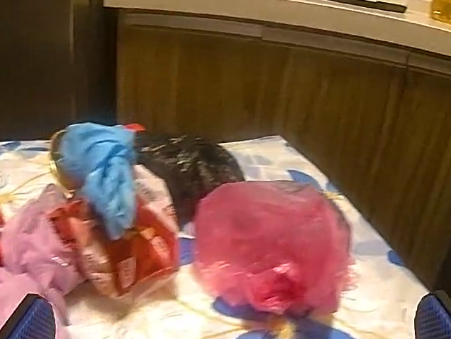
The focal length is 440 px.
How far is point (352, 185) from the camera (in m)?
0.933
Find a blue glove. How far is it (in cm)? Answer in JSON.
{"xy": [96, 155], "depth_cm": 24.3}
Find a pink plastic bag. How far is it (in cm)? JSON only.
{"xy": [274, 245], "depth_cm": 27.1}
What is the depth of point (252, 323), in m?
0.269
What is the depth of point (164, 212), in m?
0.278
